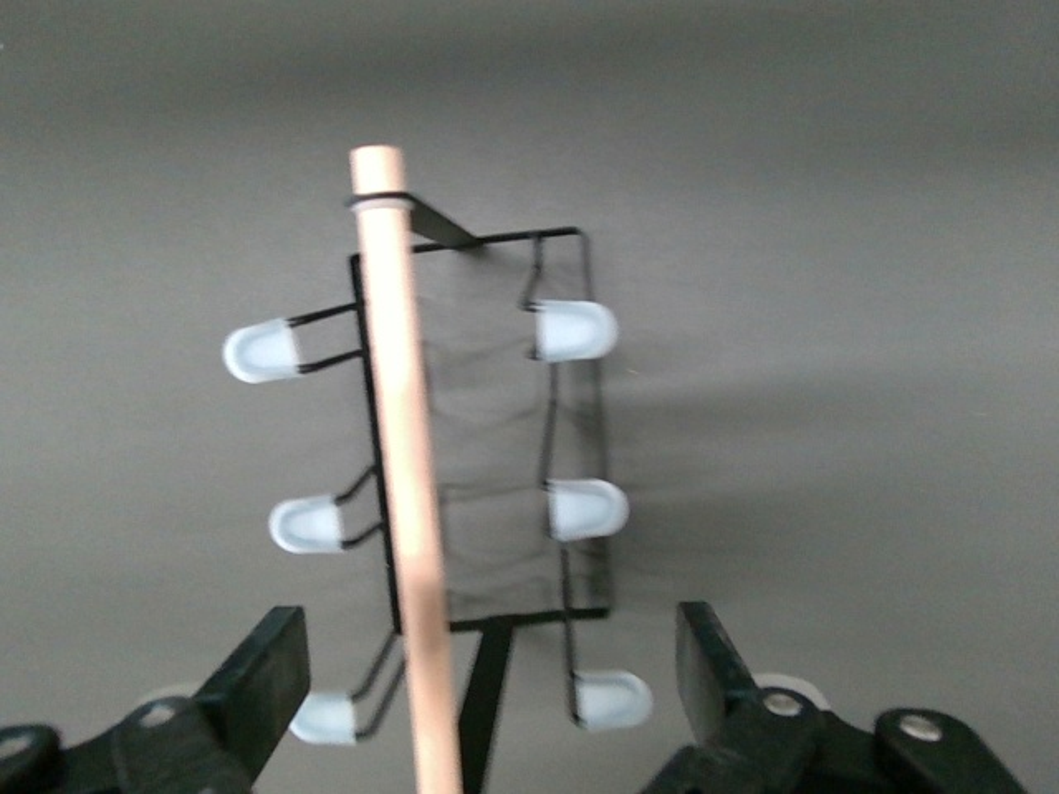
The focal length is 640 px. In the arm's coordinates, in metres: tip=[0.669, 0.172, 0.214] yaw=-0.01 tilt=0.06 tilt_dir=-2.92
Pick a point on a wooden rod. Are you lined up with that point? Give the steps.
Wooden rod: pixel (384, 222)
Going straight down, the gripper lands at: (539, 474)
Gap right in the picture: about -0.032 m
Gap up in the picture: about 0.113 m
Picture right, in the arm's axes = (cos(yaw), sin(yaw)) = (cos(-0.01), sin(-0.01)) = (1.000, -0.010)
Picture up, in the arm's axes = (-sin(yaw), cos(yaw)) = (0.010, 1.000)
Move = gap right * picture right + gap up * picture up = -0.032 * (1.000, -0.010) + 0.113 * (0.010, 1.000) = (-0.031, 0.113) m
Target = tip + move = (0.669, 0.172) + (-0.031, 0.113) = (0.638, 0.285) m
Length of the move = sqrt((-0.031)^2 + 0.113^2) = 0.117 m
Lined up (within 0.02 m)? 0.117 >= 0.02, so no
